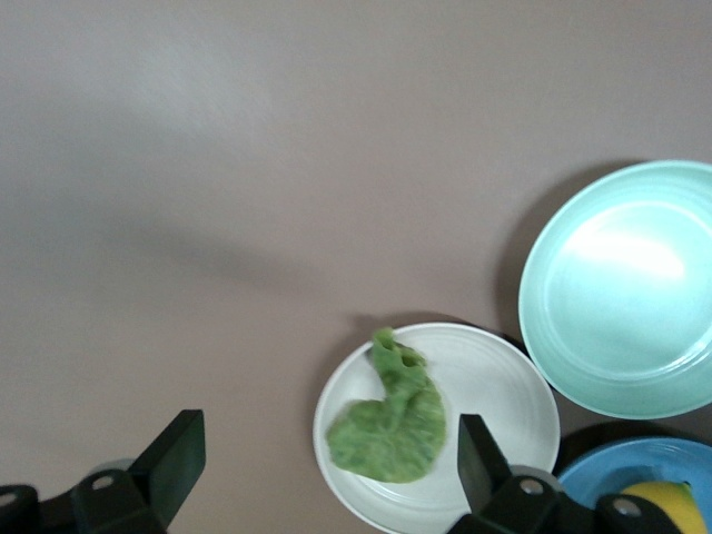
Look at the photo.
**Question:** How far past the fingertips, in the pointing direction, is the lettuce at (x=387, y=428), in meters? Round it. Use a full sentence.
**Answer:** The gripper's remaining advance to be level with the lettuce at (x=387, y=428) is 0.19 m.

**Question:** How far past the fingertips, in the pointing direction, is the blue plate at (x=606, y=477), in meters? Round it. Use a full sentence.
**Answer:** The gripper's remaining advance to be level with the blue plate at (x=606, y=477) is 0.19 m.

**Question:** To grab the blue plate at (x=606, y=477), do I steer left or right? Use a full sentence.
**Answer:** With respect to the fingers, the blue plate at (x=606, y=477) is located on the right.

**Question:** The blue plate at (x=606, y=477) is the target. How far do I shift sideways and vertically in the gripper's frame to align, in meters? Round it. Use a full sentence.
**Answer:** The sideways and vertical offset from the gripper's axis to the blue plate at (x=606, y=477) is 0.22 m right and 0.13 m down.

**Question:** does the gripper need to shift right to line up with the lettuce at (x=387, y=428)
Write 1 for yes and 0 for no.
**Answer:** 1

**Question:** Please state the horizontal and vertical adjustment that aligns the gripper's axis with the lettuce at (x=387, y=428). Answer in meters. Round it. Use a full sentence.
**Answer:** Aligning the claw with the lettuce at (x=387, y=428) in the gripper frame takes 0.03 m right and 0.08 m down.

